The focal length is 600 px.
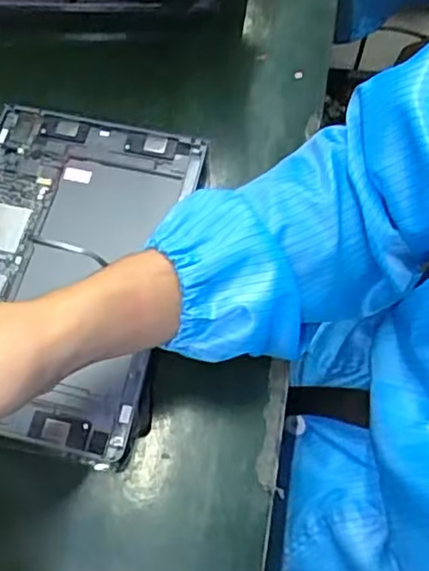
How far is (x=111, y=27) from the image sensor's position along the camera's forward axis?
0.54m

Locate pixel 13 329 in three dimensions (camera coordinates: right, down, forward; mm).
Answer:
(-92, 20, 269)

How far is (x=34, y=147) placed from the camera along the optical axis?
0.47 meters

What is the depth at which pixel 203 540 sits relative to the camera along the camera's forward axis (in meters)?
0.36

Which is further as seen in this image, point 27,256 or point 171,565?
point 27,256

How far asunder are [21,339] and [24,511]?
0.487ft

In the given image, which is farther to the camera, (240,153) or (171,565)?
(240,153)

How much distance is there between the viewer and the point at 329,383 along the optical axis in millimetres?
516

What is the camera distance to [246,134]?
48.4 cm

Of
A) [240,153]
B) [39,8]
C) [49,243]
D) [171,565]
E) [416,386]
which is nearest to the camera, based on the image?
[171,565]

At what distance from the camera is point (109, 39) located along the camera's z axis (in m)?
0.55

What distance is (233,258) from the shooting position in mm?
324

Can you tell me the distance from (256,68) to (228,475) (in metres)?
0.33

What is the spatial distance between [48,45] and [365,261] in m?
0.35

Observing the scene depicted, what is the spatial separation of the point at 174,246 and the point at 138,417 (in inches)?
4.78

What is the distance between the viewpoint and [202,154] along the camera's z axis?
0.46 m

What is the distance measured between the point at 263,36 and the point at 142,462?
0.37 meters

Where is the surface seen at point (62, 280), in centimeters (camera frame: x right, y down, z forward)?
(-10.8, -0.3, 41.9)

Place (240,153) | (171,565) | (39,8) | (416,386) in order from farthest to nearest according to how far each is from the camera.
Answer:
(39,8) → (240,153) → (416,386) → (171,565)

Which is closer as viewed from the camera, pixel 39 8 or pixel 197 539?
pixel 197 539

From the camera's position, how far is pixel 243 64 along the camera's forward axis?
20.27 inches

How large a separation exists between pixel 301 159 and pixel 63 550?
288 millimetres

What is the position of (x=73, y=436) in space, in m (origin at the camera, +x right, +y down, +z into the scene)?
(-0.089, 0.095, 0.367)
